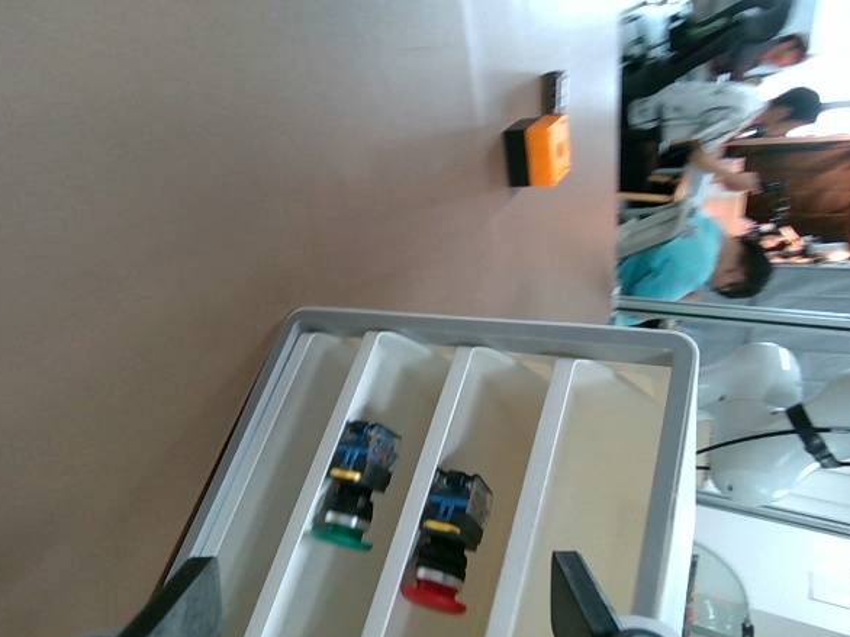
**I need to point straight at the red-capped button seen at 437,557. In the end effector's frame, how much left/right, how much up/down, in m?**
In the end effector's frame, pointing the fingers straight at the red-capped button seen at 437,557 calls for a shift of 0.02 m right and 0.07 m down.

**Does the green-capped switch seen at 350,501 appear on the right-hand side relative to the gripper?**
No.

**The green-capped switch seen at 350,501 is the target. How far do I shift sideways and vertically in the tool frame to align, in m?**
Aligning the claw with the green-capped switch seen at 350,501 in the gripper's frame takes 0.04 m left and 0.04 m down.

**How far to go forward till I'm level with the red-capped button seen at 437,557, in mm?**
Estimated 152 mm.

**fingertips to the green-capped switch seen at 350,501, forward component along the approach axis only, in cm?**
Still 18 cm.

